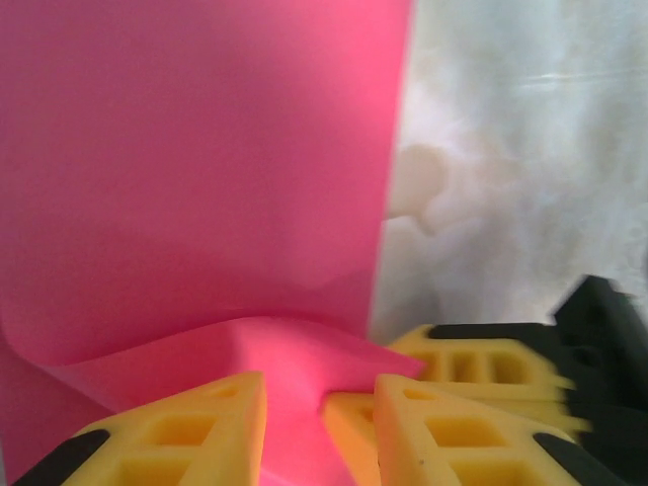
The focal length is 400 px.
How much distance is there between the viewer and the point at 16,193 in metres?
0.067

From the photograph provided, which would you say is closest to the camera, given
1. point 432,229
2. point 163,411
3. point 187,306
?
point 163,411

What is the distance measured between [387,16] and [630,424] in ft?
0.365

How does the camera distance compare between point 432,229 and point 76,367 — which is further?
point 432,229

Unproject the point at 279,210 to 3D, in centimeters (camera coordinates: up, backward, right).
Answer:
(0.9, -10.0, -0.9)

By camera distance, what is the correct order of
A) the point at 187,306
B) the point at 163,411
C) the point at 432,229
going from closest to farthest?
the point at 163,411 → the point at 187,306 → the point at 432,229

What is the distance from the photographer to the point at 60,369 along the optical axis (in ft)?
0.257

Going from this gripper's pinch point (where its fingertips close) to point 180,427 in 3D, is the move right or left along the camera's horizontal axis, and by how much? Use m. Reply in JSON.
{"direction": "left", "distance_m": 0.025}

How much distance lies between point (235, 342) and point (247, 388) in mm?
21

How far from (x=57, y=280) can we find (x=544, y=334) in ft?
0.387

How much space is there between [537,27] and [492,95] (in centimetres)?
3.5

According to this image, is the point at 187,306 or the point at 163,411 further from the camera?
the point at 187,306

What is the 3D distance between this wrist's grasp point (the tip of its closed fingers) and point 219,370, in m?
0.025

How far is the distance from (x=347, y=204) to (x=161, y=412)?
70 millimetres

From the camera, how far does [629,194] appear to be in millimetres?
264

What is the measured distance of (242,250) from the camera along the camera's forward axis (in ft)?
0.317

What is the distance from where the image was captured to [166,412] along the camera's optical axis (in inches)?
2.76

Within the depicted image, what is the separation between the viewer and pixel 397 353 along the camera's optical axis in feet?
0.351

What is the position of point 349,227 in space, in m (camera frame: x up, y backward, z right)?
(0.006, -0.116, 0.009)

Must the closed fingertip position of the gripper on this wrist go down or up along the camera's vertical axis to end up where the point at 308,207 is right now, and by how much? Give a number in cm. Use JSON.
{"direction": "up", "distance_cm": 4.5}

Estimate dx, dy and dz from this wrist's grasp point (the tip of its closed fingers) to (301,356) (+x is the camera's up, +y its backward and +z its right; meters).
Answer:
(0.004, -0.016, -0.005)

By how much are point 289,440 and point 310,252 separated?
0.056 meters

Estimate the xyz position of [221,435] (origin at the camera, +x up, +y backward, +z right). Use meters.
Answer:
(-0.030, -0.063, -0.015)

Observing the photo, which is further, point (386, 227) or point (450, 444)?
point (386, 227)

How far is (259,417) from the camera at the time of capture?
0.086 metres

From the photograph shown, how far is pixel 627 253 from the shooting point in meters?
0.295

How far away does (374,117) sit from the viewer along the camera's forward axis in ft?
0.364
